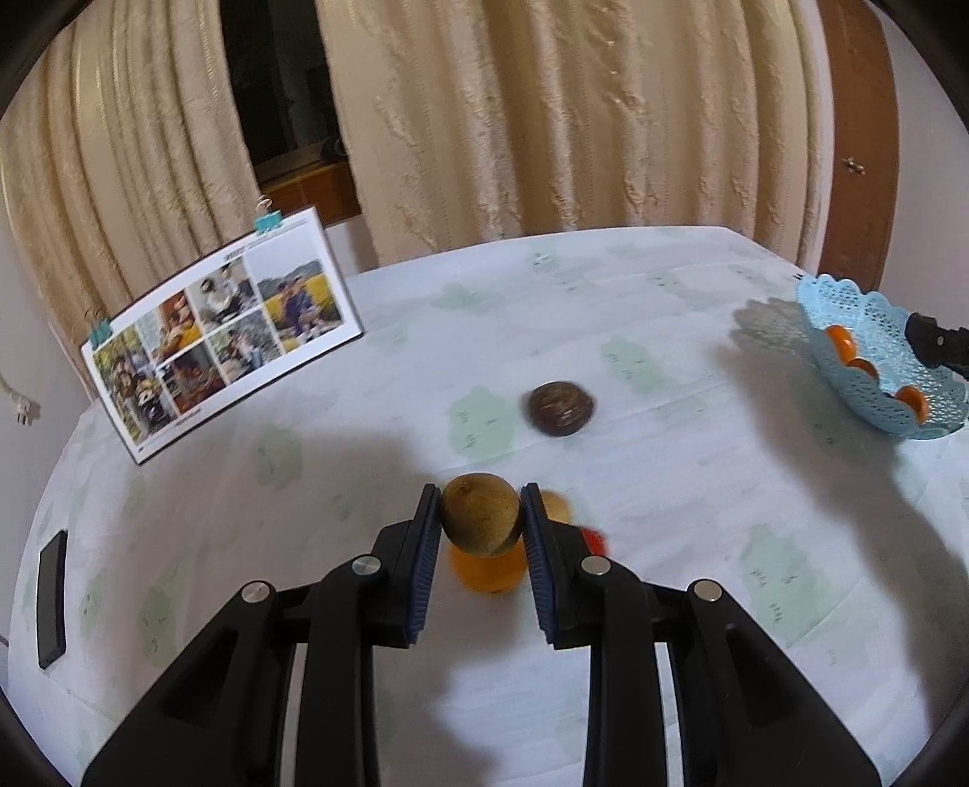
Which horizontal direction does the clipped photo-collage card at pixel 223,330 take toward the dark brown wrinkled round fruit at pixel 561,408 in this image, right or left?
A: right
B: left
A: right
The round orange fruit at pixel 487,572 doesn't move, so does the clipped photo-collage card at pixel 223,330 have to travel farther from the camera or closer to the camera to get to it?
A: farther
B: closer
B: closer
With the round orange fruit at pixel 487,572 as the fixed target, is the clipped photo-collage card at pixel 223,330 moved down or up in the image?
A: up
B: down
B: down
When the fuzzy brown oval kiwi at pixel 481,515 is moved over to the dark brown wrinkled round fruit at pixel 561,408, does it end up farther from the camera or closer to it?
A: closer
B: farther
B: farther
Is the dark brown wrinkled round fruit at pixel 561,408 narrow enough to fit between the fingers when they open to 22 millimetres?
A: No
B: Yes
A: No
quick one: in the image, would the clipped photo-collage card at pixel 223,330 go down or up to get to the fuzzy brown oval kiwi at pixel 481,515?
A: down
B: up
A: down
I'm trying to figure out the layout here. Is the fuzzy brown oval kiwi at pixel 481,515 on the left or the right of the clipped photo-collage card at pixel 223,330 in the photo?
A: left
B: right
B: right
